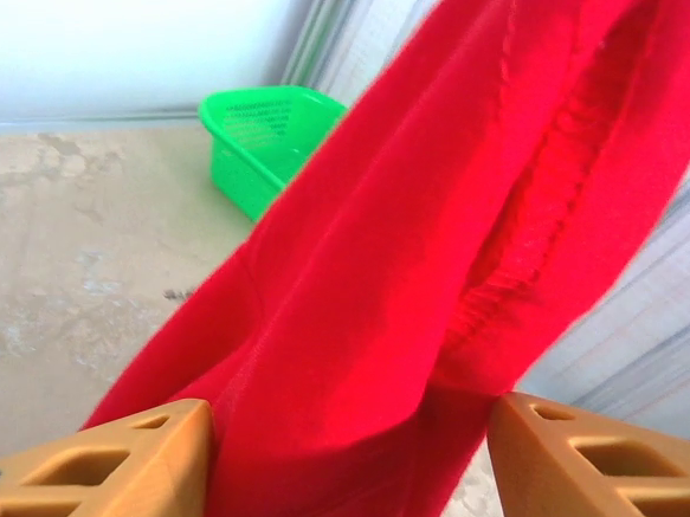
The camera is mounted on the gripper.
<question>Need depth of the point at column 642, row 170 from the camera.</question>
<answer>2.5 inches</answer>
<question>Give me the range from the camera to the point at column 367, row 301.</question>
<answer>2.7 inches</answer>
<question>Is the camera more than 2 inches away from the point at column 135, row 516?</question>
<answer>Yes</answer>
<question>I need to know which of the point at column 620, row 383 and the point at column 271, row 350 is farther from the camera.</question>
<answer>The point at column 620, row 383</answer>
<question>From this vantage point, how far off is the point at column 529, row 269?</question>
<answer>2.8 inches</answer>
<question>Distance from camera to the point at column 489, row 356: does it exceed 4 inches?</question>
<answer>No</answer>
